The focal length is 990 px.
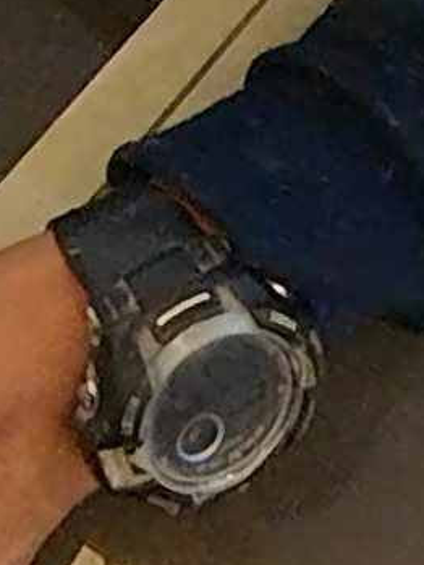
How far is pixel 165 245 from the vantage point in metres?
0.200

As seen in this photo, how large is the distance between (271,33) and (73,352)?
143 millimetres

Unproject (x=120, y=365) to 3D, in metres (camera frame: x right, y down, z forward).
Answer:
(-0.017, 0.015, 0.191)

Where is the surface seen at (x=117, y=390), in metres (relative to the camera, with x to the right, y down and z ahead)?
(-0.018, 0.020, 0.191)

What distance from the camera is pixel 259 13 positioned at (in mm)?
305

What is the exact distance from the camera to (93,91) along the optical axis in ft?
0.972

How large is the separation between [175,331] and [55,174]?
0.113m

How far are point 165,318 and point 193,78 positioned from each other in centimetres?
12.8

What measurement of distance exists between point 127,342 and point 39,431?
31 mm

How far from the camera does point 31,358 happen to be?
20.2cm

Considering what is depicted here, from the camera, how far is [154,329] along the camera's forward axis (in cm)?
19.2

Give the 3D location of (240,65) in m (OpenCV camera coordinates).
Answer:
(0.009, -0.067, 0.302)

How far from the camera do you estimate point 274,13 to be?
1.001 feet

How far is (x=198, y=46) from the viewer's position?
302 mm

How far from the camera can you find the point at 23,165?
289mm

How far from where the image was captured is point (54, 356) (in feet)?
0.668
